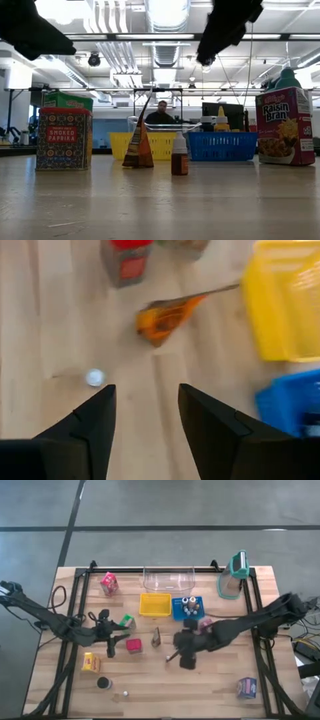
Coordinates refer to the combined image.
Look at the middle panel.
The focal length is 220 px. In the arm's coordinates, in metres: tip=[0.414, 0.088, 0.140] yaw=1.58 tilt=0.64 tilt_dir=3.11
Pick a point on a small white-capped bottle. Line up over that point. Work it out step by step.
Small white-capped bottle: pixel (95, 377)
Where the gripper would land: (136, 410)
Offset right in the image ≈ -0.046 m
Offset up in the image ≈ 0.033 m
Image right, in the arm's axes = (cos(yaw), sin(yaw)) = (cos(1.58), sin(1.58)) = (-0.009, 1.000)
Image up, in the arm's axes = (-sin(yaw), cos(yaw)) = (-1.000, -0.009)
Move = offset right × image right + offset up × image up = -0.046 × (-0.009, 1.000) + 0.033 × (-1.000, -0.009) = (-0.033, -0.046) m
Target = tip + move = (0.414, 0.088) + (-0.033, -0.046) = (0.381, 0.042) m
Length of the move = √((-0.033)² + (-0.046)²) = 0.057 m
Lined up before the move (within 0.02 m)? 0.057 ≥ 0.02, so no
